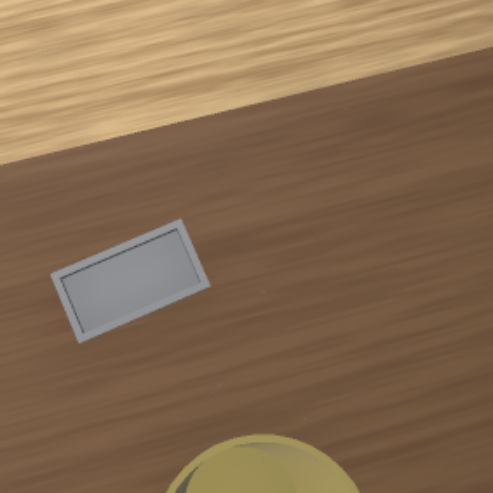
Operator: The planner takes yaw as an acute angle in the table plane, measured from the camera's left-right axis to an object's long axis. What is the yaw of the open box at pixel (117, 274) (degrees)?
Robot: 24
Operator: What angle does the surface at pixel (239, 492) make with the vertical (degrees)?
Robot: 90
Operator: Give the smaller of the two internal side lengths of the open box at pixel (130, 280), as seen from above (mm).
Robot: 31
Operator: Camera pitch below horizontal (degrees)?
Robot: 81
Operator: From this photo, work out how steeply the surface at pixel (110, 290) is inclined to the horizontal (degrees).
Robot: 0
